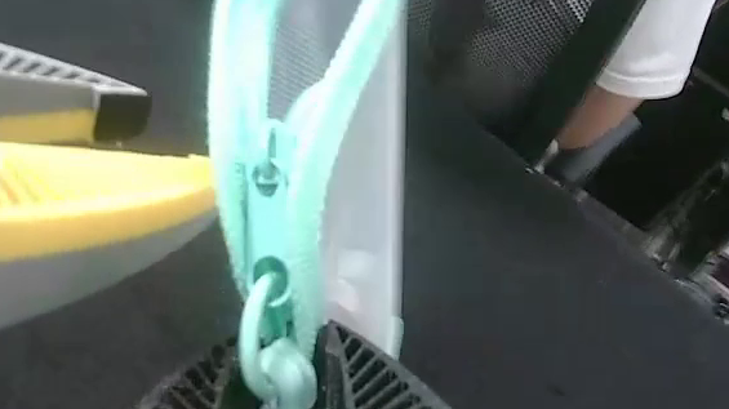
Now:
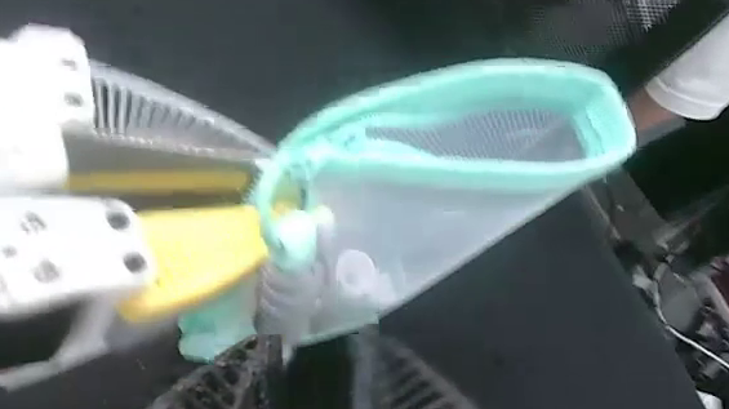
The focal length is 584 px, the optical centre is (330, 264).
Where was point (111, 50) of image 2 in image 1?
hidden
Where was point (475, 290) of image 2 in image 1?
[497, 316]
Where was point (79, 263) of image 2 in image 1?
out of view
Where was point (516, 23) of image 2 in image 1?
[449, 54]
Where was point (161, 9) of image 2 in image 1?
hidden
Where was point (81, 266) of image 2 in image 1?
out of view
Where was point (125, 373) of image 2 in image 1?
out of view
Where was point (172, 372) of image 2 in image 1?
out of view
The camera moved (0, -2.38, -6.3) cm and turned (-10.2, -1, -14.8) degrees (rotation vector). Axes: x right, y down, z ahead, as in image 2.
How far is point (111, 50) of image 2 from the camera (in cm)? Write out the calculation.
In image 1: hidden, so can't triangulate
Depth by eye ~ 38.1 cm
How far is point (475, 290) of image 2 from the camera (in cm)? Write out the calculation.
In image 1: (497, 316)
Lens distortion: small
With the camera's turn undone = (497, 316) rotated by (10.2, 1, 14.8) degrees = (501, 255)
Shift in y = 255 - 290 = -35 px
Pixels from centre = 255 - 264 = -9 px
Depth = (focal length * move down - pixels from centre * move ahead) / shift = (584 * (-2.38) - (-9) * (-6.3)) / (-35) = (-1389.92 - 56.7) / (-35) = -1446.62 / (-35) = 41.3 cm
